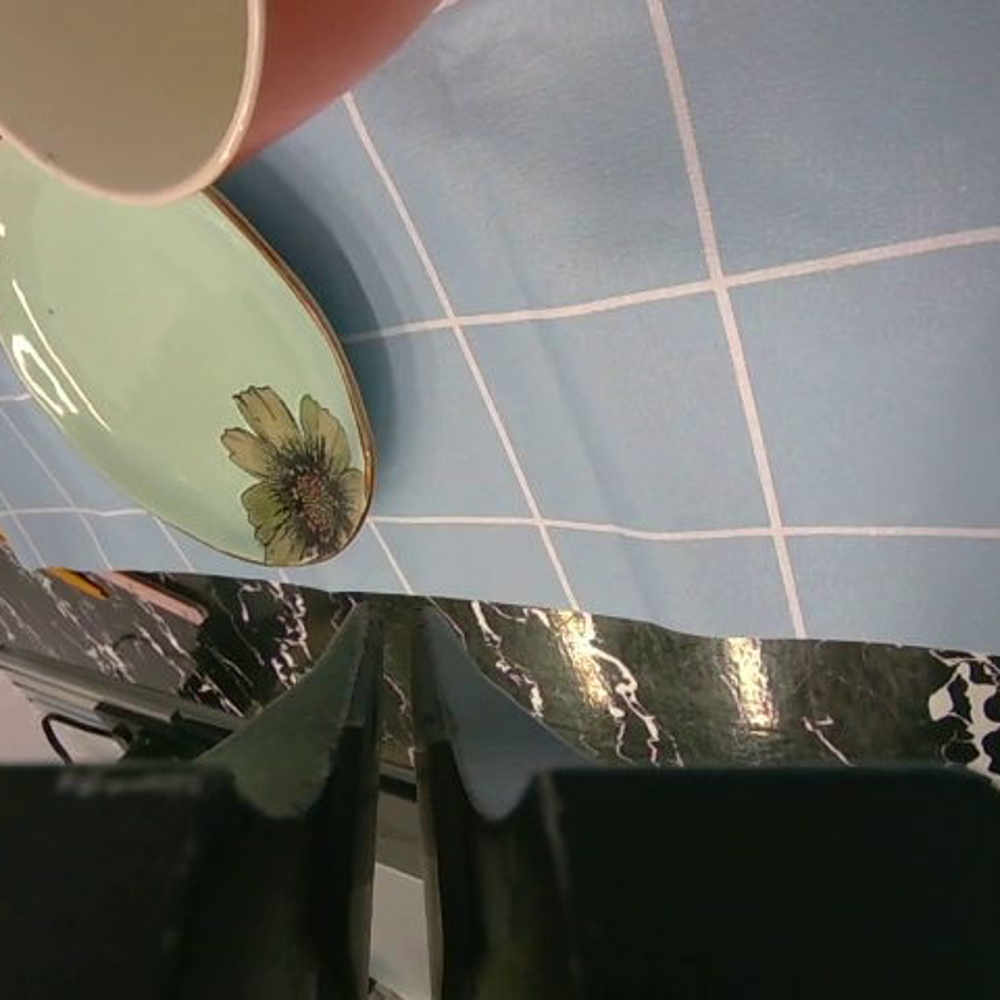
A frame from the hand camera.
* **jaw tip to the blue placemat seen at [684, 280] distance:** 12.1 cm
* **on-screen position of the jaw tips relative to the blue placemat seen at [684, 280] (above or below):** below
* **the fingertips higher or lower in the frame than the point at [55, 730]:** higher
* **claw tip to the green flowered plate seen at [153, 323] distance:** 22.0 cm
